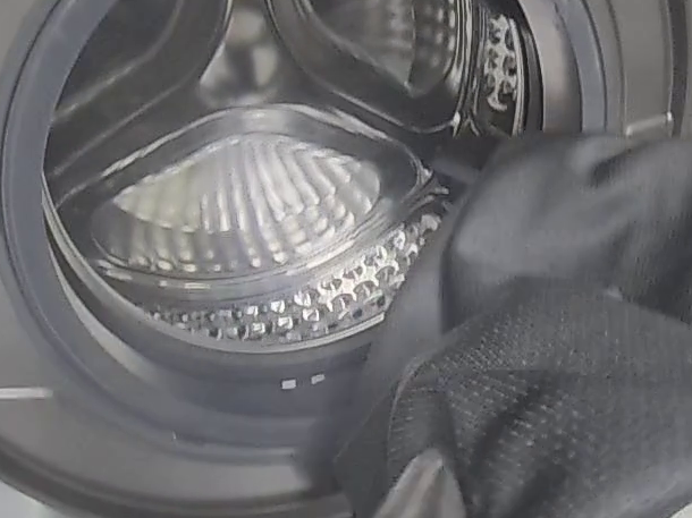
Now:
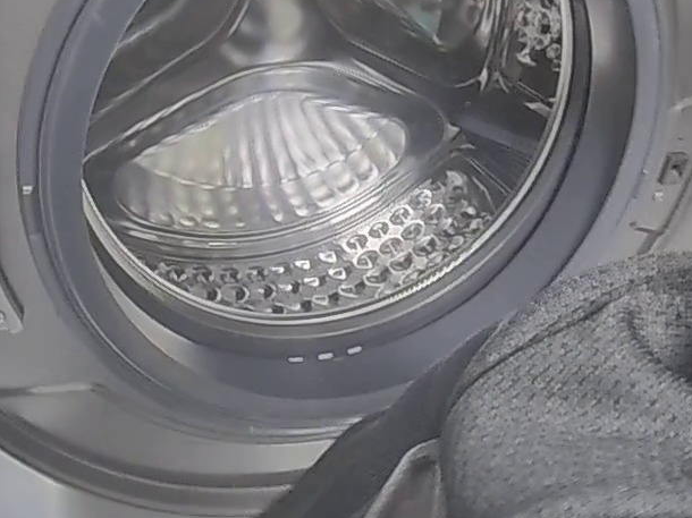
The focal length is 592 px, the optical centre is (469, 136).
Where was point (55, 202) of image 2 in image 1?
[16, 204]
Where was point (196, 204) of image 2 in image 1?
[175, 248]
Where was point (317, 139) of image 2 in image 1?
[292, 184]
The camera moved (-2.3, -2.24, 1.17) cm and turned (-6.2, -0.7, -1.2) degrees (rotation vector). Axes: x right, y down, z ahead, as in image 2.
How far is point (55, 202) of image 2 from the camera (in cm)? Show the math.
Match in image 1: (16, 204)
Lens distortion: too large to triangulate
Depth ≈ 18.9 cm
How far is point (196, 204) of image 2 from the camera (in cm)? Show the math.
Match in image 1: (175, 248)
Lens distortion: too large to triangulate
Depth ≈ 51.3 cm
